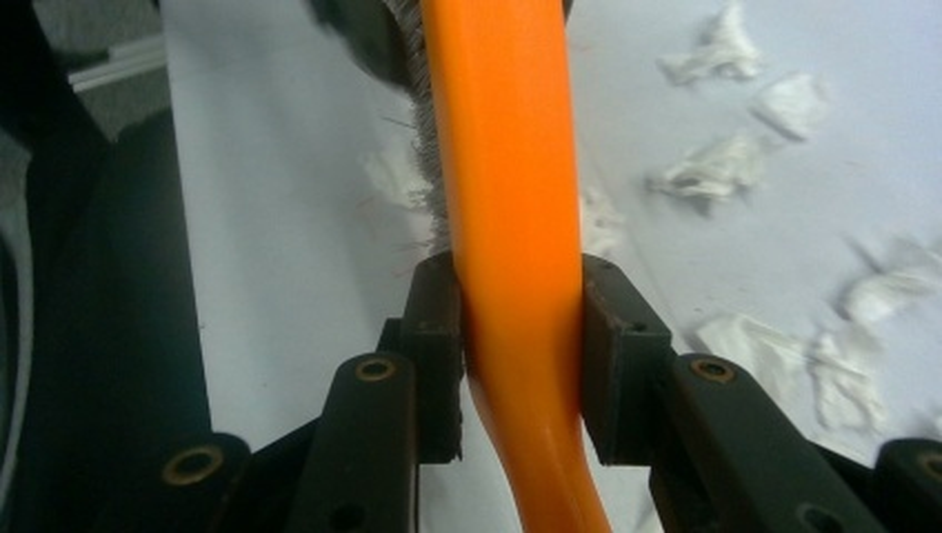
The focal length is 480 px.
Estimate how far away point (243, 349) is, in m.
0.214
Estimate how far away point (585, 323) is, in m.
0.088
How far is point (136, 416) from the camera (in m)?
0.226
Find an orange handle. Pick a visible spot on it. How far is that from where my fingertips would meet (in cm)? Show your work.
Where the fingertips would meet: at (508, 294), depth ≈ 11.2 cm
Orange handle: at (496, 38), depth ≈ 7.7 cm
Ahead = object depth − fingertip depth = 7.7 − 11.2 = -3.5 cm
Right of the fingertips ≈ -0.5 cm
Down from the fingertips ≈ -4.3 cm
Distance = √(ahead² + right² + down²) = √((-3.5)² + (-0.5)² + (-4.3)²) = 5.6 cm
